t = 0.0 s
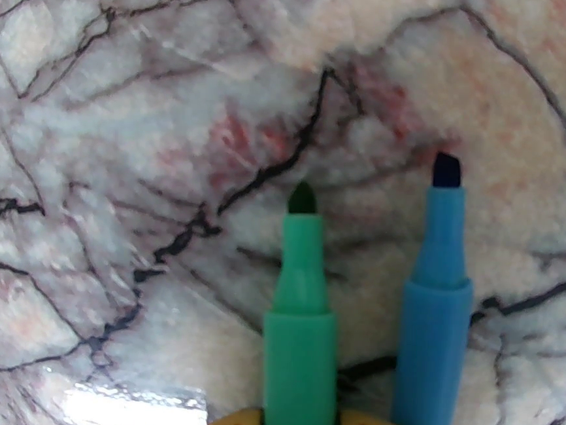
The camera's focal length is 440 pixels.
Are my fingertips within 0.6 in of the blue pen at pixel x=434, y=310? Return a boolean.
false
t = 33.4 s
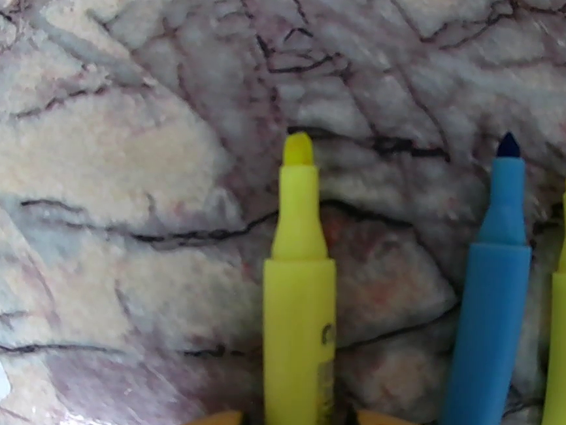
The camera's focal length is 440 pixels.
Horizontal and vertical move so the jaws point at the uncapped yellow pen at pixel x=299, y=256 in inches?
0.1 in to the left, 1.2 in up
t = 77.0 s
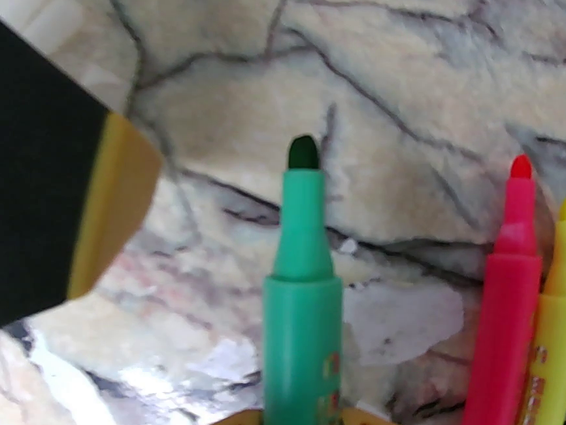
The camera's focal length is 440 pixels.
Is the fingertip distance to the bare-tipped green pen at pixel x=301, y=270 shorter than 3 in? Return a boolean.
true
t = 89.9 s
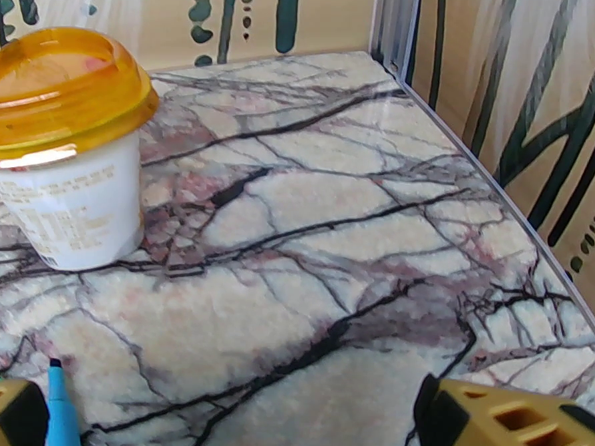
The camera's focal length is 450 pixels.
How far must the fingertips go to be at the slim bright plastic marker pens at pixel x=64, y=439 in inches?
4.5 in
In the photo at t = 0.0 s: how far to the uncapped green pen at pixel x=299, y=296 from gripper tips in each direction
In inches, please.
0.1 in to the left, 1.1 in up, 0.2 in forward
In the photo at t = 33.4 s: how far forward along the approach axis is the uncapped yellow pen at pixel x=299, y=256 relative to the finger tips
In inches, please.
0.5 in
